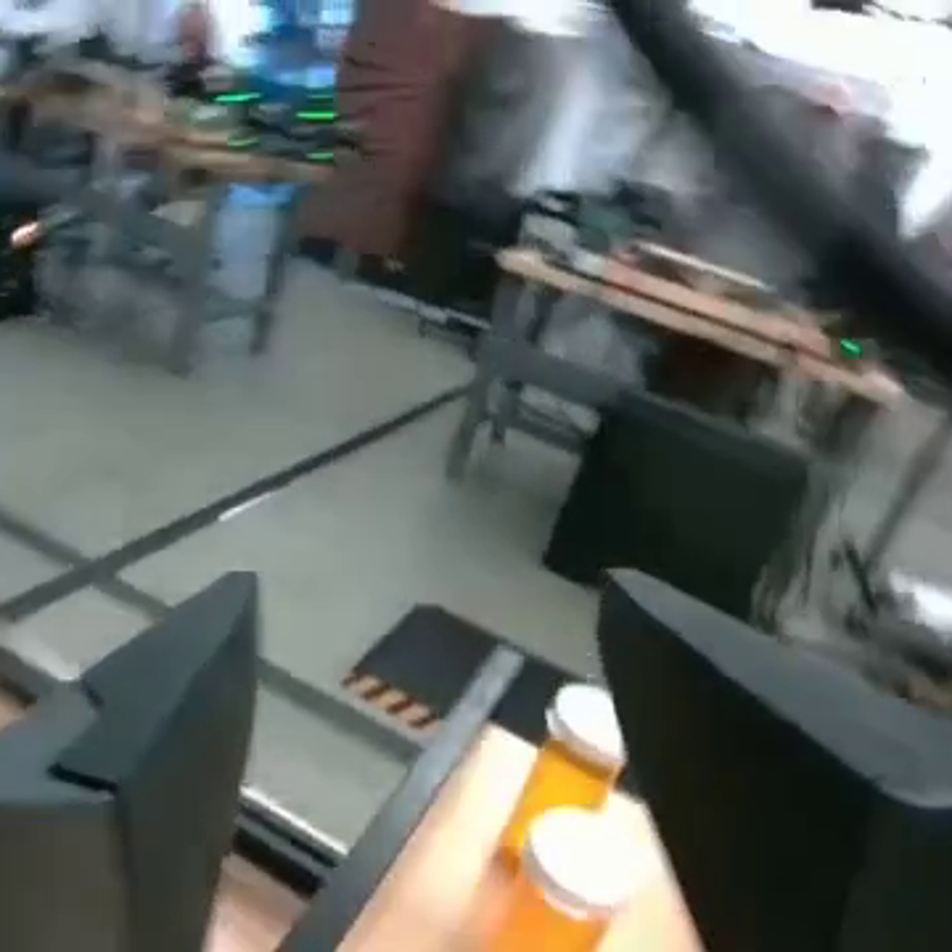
Prompt: how much sideways and how much vertical for the gripper to target the bottle at [577, 762]
Response: 52 mm right / 117 mm down

Prompt: What is the forward (approach-axis) distance from the jaw tips to the bottle at [577, 762]?
Response: 119 mm

